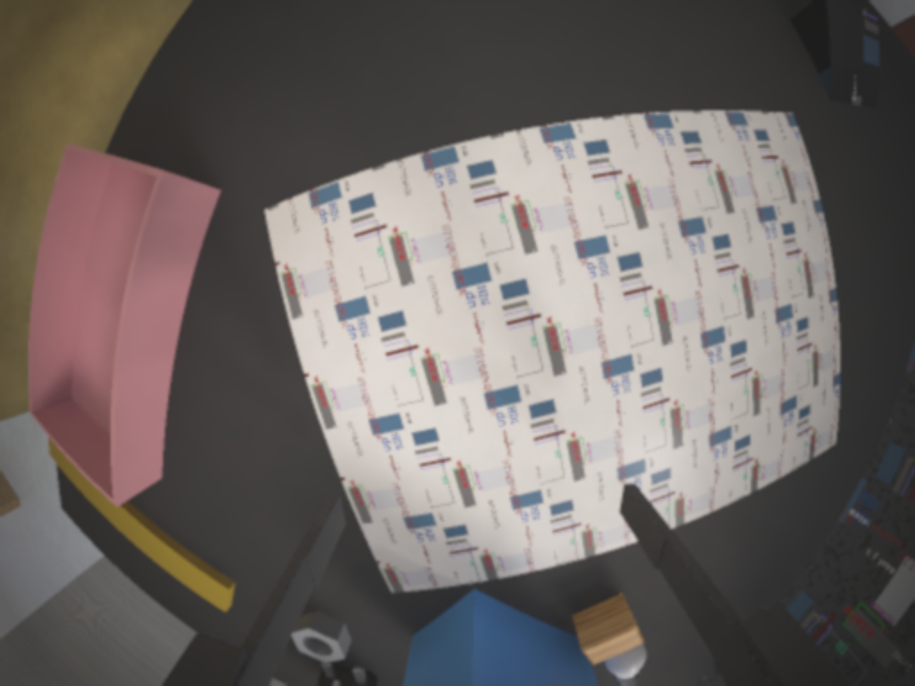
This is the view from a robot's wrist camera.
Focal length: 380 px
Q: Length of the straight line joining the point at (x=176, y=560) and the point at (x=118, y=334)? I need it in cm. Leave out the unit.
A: 16.7
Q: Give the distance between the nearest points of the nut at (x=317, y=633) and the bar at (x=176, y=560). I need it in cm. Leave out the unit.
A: 4.9
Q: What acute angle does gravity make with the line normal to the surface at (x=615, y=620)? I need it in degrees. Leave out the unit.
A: 90
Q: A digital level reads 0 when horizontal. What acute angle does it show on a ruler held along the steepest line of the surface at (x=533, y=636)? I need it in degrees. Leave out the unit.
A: 90
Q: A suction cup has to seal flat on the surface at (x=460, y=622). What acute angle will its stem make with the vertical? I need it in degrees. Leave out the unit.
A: 90
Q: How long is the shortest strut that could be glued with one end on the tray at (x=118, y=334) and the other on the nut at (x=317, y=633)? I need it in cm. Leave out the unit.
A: 12.5
